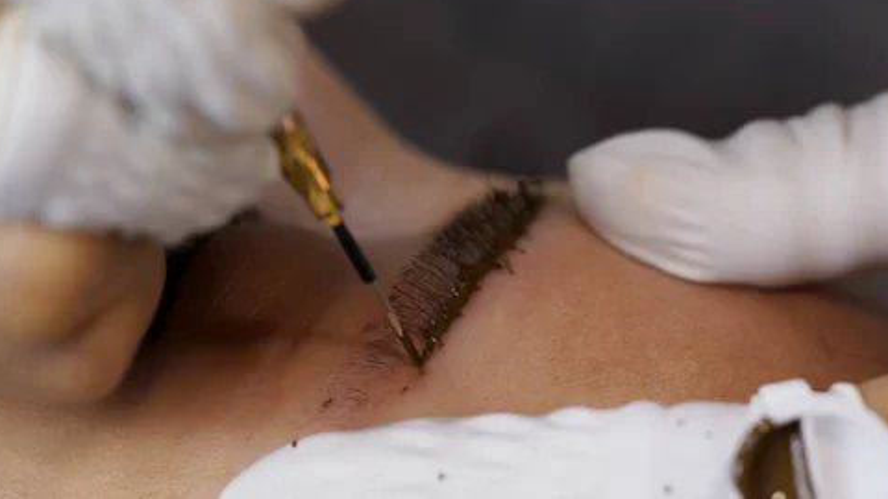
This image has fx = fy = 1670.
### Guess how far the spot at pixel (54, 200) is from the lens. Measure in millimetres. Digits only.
219

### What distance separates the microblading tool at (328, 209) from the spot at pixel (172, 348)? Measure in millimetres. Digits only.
54

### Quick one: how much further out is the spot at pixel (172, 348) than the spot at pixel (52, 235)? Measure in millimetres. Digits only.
56

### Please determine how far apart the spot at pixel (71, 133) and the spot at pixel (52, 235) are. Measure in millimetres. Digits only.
19

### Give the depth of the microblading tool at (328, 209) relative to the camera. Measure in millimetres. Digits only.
243

